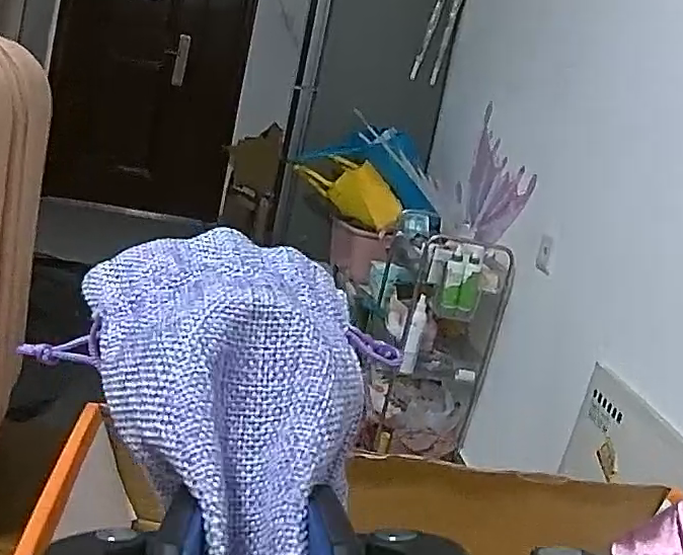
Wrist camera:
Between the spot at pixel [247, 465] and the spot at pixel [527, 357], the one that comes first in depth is the spot at pixel [247, 465].
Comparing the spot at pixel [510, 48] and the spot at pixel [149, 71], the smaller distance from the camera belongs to the spot at pixel [510, 48].
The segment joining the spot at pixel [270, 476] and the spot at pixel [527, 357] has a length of 6 ft.
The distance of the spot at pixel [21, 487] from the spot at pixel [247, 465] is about 1 ft.
